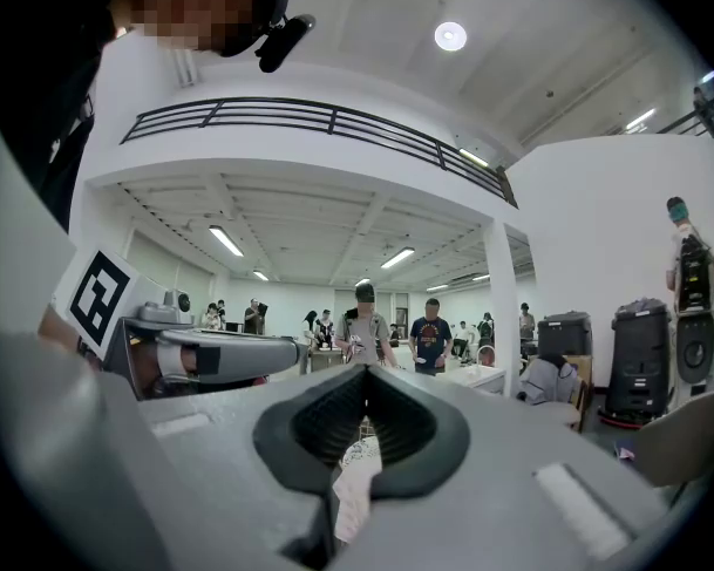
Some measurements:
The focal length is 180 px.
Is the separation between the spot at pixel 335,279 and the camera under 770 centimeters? Yes.
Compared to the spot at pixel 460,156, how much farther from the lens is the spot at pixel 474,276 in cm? Approx. 255 centimeters.
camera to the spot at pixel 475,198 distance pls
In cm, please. Approx. 178 centimeters.
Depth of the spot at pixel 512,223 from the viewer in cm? Approx. 197 centimeters.
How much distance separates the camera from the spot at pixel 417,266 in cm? Approx. 429 centimeters.
